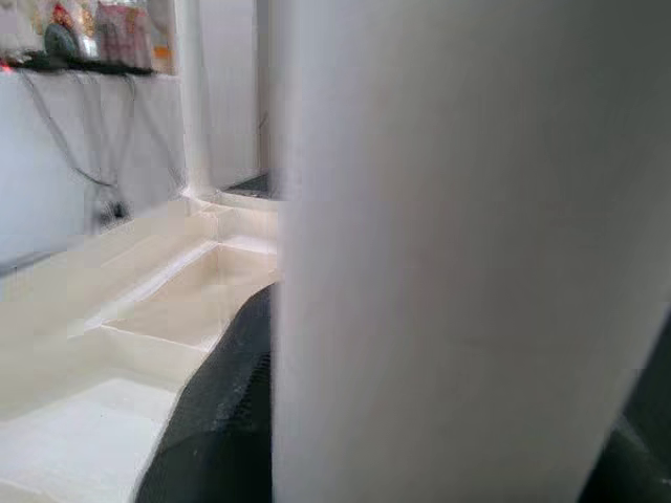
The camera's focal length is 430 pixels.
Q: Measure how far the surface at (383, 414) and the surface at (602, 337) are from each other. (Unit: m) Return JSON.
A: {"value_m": 0.032}
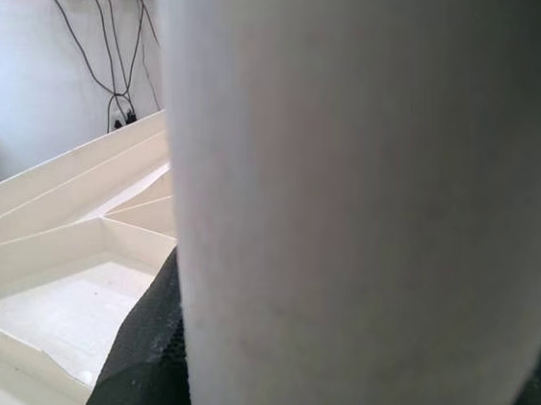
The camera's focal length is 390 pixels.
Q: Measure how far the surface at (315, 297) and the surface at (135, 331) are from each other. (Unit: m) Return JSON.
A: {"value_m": 0.031}
